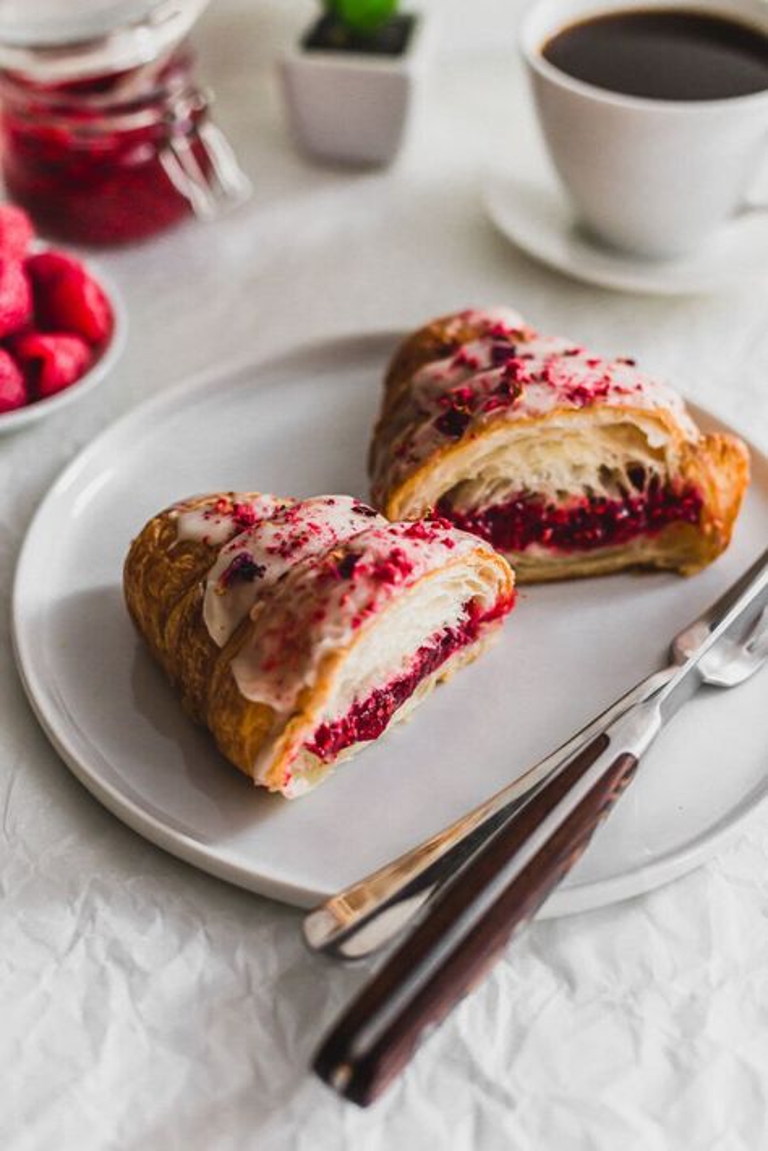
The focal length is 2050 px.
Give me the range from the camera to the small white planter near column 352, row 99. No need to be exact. That's 70cm.
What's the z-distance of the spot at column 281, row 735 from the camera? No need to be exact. Close to 45cm.
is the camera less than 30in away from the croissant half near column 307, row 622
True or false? True
